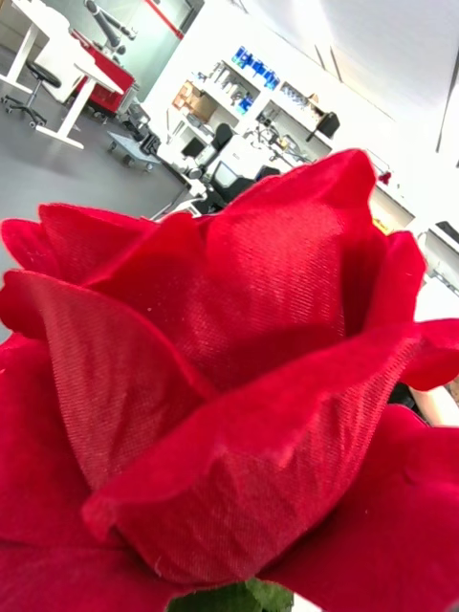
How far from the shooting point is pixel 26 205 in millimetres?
2766

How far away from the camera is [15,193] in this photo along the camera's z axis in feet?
9.128

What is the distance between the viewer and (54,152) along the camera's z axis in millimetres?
3817

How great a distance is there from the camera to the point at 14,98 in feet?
13.320

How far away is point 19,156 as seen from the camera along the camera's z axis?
3.294 meters

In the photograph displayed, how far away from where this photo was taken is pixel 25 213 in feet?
8.752
